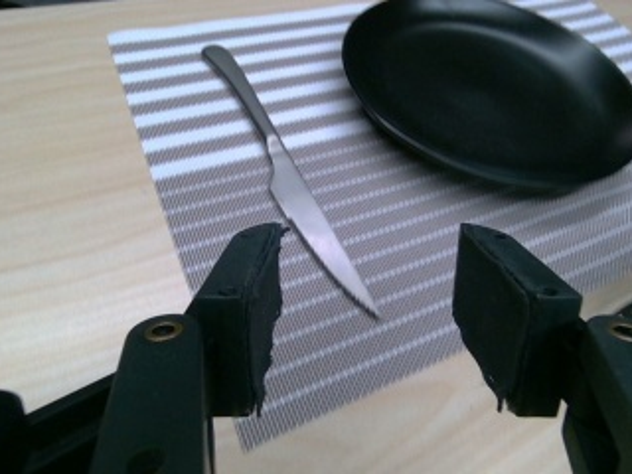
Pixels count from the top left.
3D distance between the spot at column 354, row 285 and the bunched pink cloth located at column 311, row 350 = Not in view
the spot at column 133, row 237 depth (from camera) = 8.8 inches
